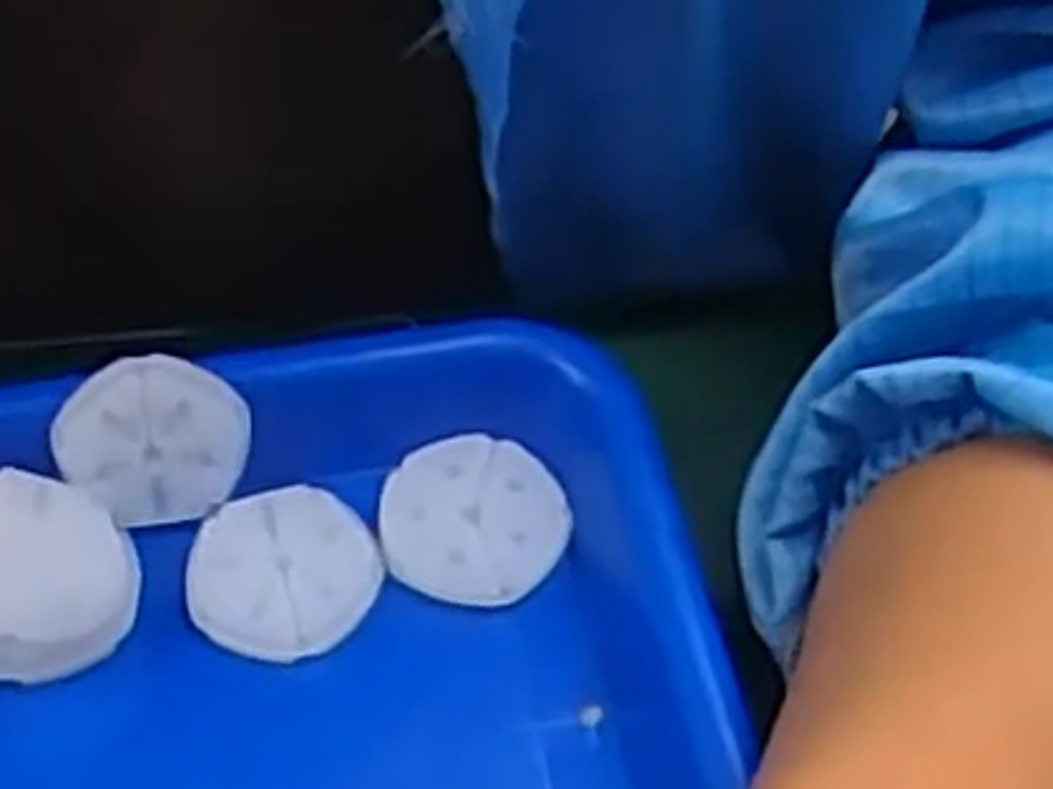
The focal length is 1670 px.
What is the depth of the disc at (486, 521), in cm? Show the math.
Opposite edges: (376, 521), (573, 521)
Actual size: about 4.1 cm
Apparent size = 573 - 376 = 197 px
Depth = focal length * actual size / apparent size = 1670 * 4.1 / 197 = 34.8 cm
